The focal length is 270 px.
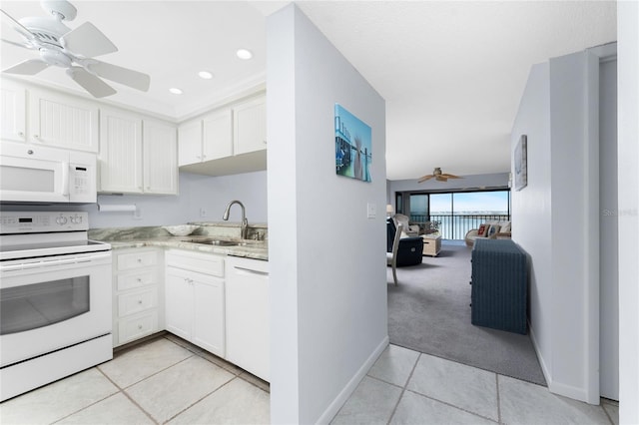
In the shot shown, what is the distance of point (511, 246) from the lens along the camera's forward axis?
2.81 meters

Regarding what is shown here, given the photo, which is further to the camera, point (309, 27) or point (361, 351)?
point (361, 351)

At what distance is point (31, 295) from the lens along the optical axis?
5.82 ft

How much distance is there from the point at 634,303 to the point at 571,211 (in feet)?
4.47

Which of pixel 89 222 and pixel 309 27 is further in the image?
pixel 89 222

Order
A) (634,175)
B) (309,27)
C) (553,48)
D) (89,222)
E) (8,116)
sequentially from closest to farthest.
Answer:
(634,175), (309,27), (553,48), (8,116), (89,222)

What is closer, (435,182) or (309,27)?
(309,27)

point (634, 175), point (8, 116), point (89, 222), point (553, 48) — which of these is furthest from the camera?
point (89, 222)

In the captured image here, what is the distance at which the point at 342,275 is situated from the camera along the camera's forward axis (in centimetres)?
167

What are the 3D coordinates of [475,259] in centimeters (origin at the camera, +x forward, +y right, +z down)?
(266, 156, 47)

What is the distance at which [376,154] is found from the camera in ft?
7.06

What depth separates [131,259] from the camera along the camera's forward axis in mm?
2307

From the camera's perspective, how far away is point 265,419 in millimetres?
1511

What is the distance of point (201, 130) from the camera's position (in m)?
2.77

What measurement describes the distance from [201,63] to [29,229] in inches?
75.9

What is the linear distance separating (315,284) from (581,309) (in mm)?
1663

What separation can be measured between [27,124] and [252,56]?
189 cm

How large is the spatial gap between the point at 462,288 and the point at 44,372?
450 cm

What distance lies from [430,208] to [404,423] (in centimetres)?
919

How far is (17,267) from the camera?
1702 mm

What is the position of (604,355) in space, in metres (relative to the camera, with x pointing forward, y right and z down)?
(1.63, 1.74, 0.88)

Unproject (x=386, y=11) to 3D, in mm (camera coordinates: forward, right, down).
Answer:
(1360, 344, -1027)

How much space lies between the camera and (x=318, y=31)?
1459 millimetres
